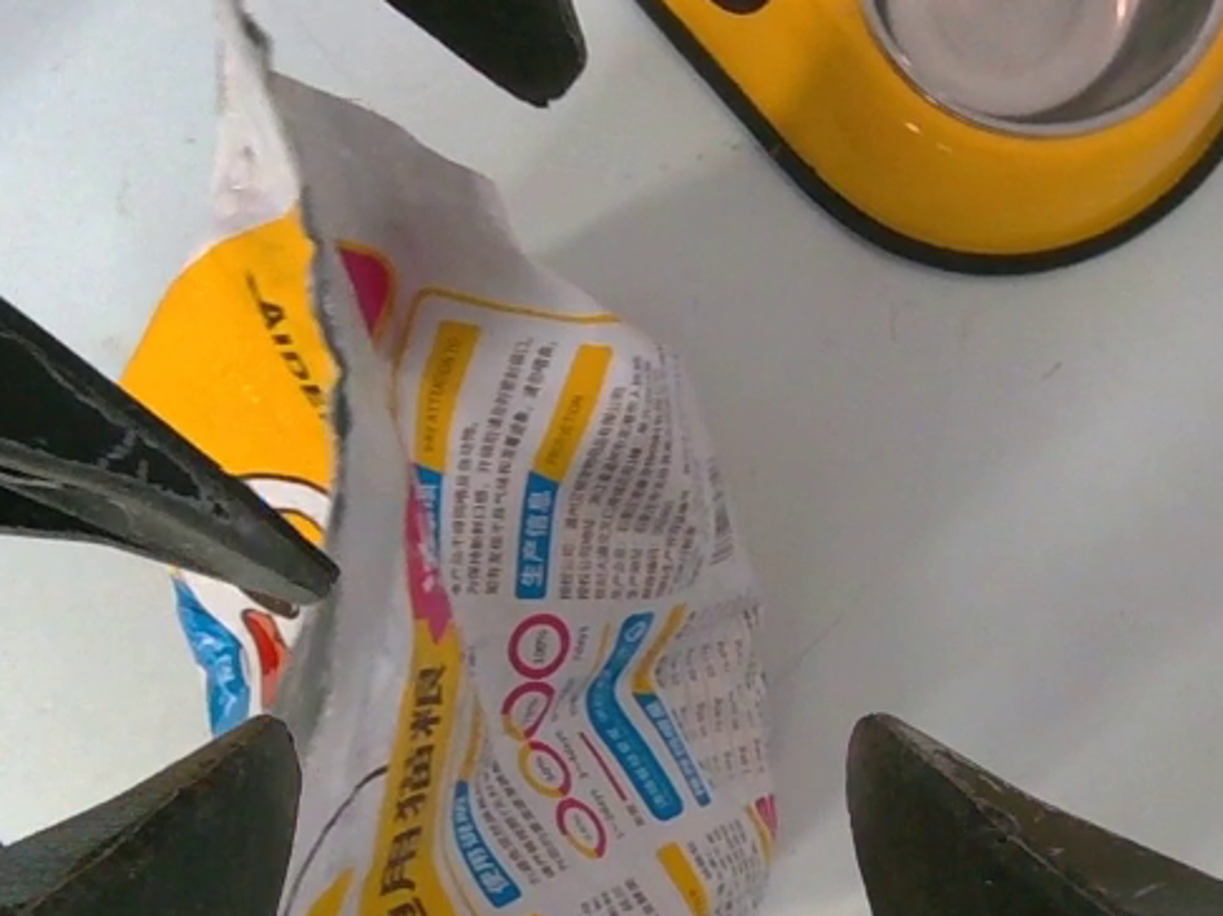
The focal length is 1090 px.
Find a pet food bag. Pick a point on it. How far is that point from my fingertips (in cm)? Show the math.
Where the fingertips would meet: at (564, 733), depth ≈ 14.9 cm
Pet food bag: at (512, 688), depth ≈ 28.9 cm
Ahead = object depth - fingertip depth = 28.9 - 14.9 = 14.0 cm
Right of the fingertips ≈ -1.5 cm
Down from the fingertips ≈ 0.5 cm
Distance = √(ahead² + right² + down²) = √(14.0² + (-1.5)² + 0.5²) = 14.1 cm
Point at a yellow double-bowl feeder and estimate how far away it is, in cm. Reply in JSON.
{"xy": [995, 129], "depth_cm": 39.2}
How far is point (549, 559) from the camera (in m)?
0.29
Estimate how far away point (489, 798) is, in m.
0.27
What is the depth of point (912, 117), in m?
0.40
